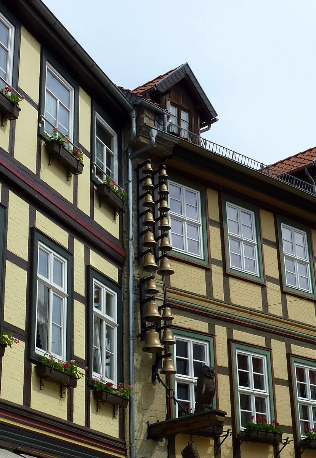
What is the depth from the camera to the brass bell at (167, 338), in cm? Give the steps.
Edge pixels: (167, 328), (167, 345)
Physical size across the view: about 28.7 cm
Apparent size = 345 - 328 = 17 px
Focal length: about 770 px
Distance from the camera = focal length * physical size / apparent size = 770 * 28.7 / 17 = 1299.9 cm
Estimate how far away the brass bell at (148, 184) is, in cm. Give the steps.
Edge pixels: (147, 176), (147, 190)
Physical size across the view: about 25.2 cm
Apparent size = 190 - 176 = 14 px
Distance from the camera = focal length * physical size / apparent size = 770 * 25.2 / 14 = 1386.0 cm
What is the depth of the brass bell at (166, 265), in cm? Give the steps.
Edge pixels: (165, 256), (165, 276)
Physical size across the view: about 32.5 cm
Apparent size = 276 - 256 = 20 px
Distance from the camera = focal length * physical size / apparent size = 770 * 32.5 / 20 = 1251.2 cm
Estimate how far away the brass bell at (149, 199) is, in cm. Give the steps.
Edge pixels: (148, 193), (148, 207)
Physical size across the view: about 25.7 cm
Apparent size = 207 - 193 = 14 px
Distance from the camera = focal length * physical size / apparent size = 770 * 25.7 / 14 = 1413.5 cm
